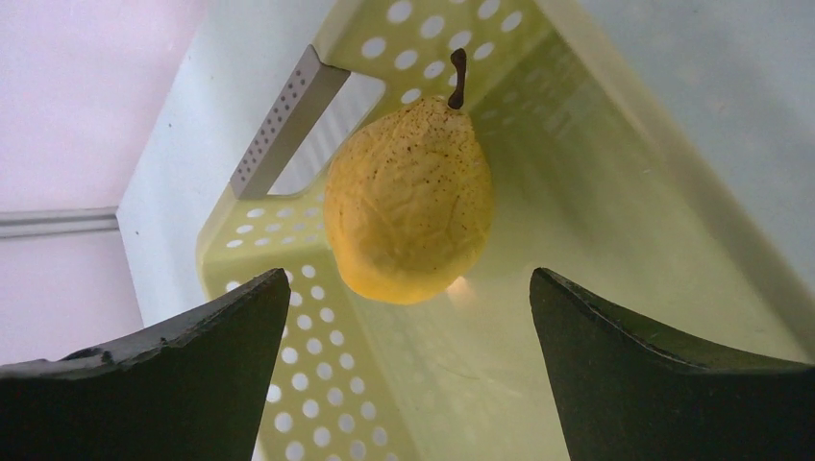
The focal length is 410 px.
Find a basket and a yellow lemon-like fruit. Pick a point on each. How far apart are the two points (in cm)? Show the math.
Basket: pixel (411, 383), depth ≈ 23.1 cm
Yellow lemon-like fruit: pixel (408, 206), depth ≈ 14.3 cm
Difference in the image plane ≈ 9.4 cm
Depth difference = 23.1 − 14.3 = 8.8 cm
Total distance = √(difference in the image plane² + depth difference²) = √(9.4² + 8.8²) = 12.9 cm
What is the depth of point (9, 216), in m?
0.547
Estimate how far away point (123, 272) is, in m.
0.641
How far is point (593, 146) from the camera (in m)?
0.155
